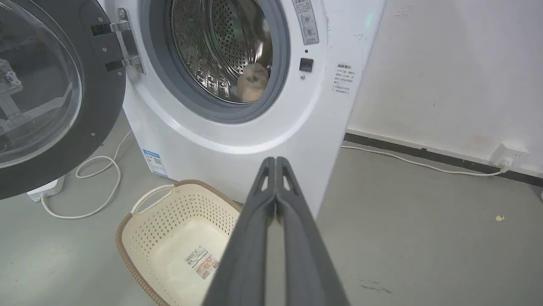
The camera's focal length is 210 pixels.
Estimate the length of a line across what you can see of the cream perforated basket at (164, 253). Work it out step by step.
Real size ≈ 27.4 cm
Endpoints: (147, 293), (197, 180)
Size in pixels = √((197 - 147)² + (293 - 180)²) = 124 px
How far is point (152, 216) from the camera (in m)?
0.543
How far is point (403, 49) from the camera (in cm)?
72.5
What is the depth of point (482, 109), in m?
0.743
